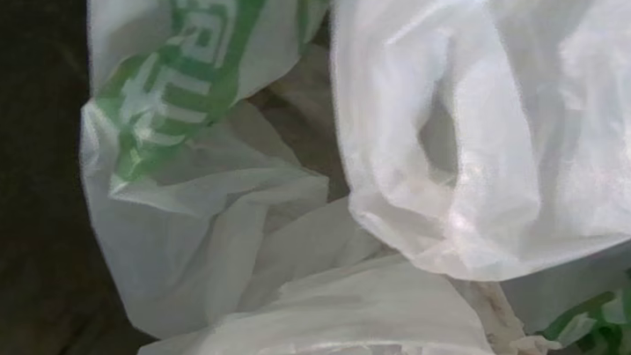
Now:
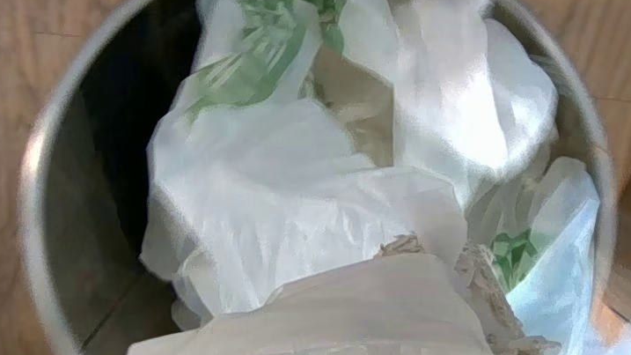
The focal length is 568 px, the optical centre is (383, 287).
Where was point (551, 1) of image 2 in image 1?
out of view
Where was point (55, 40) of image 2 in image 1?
out of view
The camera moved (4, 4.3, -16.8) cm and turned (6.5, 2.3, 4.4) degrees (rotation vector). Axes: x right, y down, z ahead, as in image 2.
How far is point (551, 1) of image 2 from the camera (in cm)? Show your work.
Match in image 1: out of view, so can't triangulate
Depth ≈ 47.4 cm
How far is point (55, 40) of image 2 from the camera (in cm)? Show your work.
Match in image 1: out of view, so can't triangulate
Depth ≈ 42.9 cm
